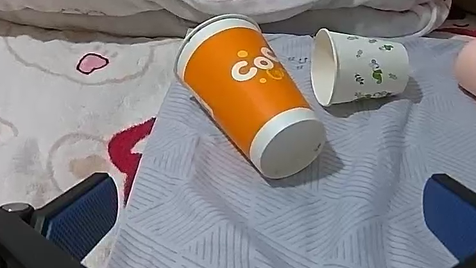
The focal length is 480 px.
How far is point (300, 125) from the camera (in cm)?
34.0
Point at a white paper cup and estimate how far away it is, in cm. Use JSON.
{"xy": [353, 67], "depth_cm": 41.7}
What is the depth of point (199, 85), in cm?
39.5
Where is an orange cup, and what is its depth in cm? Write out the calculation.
Location: (228, 65)
Edge pixels: (200, 24), (296, 172)
Size in pixels = √((296 - 200)² + (172 - 24)²) = 176 px
Real size ≈ 15.0 cm
Distance from the camera = focal length · real size / size in pixels = 480 · 15.0 / 176 = 40.9 cm
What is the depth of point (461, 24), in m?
0.671
